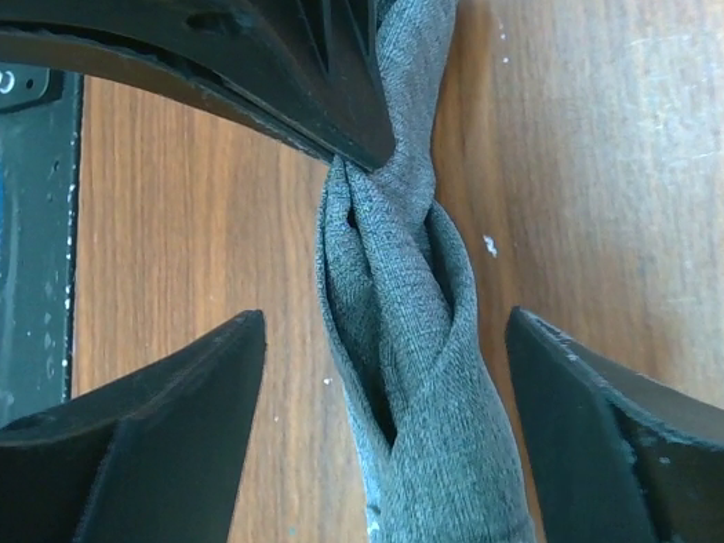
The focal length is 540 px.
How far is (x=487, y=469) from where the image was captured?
0.431ft

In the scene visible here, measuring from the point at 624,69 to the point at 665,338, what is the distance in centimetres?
9.6

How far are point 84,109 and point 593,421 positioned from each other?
0.320 metres

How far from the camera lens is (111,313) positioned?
289 millimetres

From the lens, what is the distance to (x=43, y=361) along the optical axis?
30.5cm

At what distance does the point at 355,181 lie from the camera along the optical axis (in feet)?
0.477

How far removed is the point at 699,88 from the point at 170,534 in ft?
0.657

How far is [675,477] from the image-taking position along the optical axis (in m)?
0.061

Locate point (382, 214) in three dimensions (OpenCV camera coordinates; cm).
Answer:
(0.6, -1.5, 14.5)

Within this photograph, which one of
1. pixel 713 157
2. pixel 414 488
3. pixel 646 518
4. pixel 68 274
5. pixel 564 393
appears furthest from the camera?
pixel 68 274

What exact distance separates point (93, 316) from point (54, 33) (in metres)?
0.243

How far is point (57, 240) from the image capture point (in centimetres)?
30.9

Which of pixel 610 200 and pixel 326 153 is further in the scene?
pixel 610 200

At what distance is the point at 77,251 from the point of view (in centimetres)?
30.4

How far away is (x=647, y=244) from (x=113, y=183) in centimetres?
26.1

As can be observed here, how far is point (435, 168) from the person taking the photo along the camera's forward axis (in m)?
0.217

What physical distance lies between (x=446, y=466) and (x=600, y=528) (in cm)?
5.2

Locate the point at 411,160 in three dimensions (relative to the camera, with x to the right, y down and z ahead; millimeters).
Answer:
(15, -34, 165)

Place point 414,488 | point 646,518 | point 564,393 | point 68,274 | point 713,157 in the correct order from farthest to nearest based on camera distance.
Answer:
point 68,274 → point 713,157 → point 414,488 → point 564,393 → point 646,518

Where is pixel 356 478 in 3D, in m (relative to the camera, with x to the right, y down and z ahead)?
(-0.002, 0.084, 0.222)

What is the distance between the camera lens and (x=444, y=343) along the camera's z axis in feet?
0.457

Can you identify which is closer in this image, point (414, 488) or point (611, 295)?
point (414, 488)

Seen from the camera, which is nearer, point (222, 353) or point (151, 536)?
point (151, 536)
